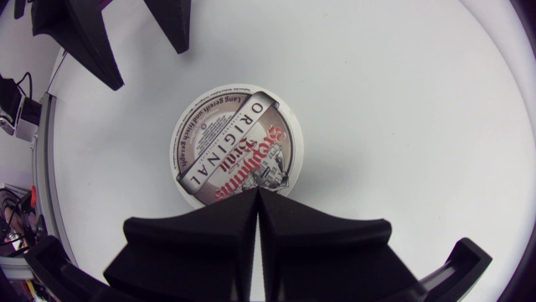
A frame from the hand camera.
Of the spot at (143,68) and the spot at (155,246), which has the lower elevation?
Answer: the spot at (143,68)
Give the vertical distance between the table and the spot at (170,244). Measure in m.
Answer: 0.077 metres
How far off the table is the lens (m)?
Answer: 0.126 metres
